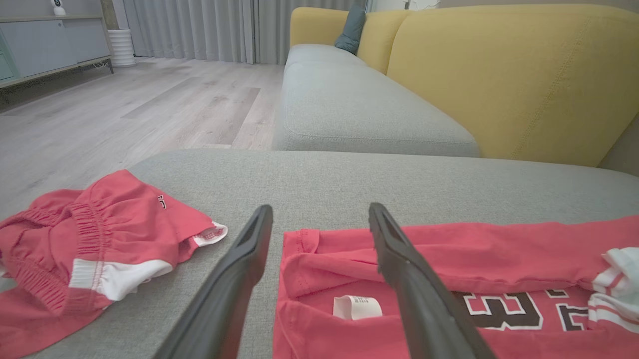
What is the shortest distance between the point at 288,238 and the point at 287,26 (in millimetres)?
3709

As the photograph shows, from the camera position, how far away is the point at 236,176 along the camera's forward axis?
0.35 meters

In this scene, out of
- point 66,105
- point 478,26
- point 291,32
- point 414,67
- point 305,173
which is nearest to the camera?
point 305,173

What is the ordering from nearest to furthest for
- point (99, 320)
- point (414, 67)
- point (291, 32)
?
point (99, 320)
point (414, 67)
point (291, 32)

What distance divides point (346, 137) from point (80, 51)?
2661mm

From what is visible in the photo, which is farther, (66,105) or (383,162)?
(66,105)

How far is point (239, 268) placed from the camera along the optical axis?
74mm

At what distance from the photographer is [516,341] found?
17.0 cm

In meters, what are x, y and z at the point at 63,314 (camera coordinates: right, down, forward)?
(-0.175, 0.085, 0.155)

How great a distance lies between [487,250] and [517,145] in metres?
0.55

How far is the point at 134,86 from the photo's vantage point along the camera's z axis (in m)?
2.00

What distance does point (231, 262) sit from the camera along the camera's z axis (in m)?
0.07

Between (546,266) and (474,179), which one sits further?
(474,179)

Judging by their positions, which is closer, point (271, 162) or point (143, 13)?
point (271, 162)

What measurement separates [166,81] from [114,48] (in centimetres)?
87.7

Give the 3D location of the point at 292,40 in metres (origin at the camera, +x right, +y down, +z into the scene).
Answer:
(-0.277, -1.583, 2.530)

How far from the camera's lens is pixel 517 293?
8.22 inches

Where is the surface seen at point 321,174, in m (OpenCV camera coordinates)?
(0.003, -0.024, 0.361)

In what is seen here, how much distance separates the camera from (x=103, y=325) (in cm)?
17.3

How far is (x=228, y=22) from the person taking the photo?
306.5cm

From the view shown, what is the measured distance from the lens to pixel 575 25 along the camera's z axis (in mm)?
484

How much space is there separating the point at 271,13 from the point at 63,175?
10.248 feet

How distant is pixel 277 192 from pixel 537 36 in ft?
2.37
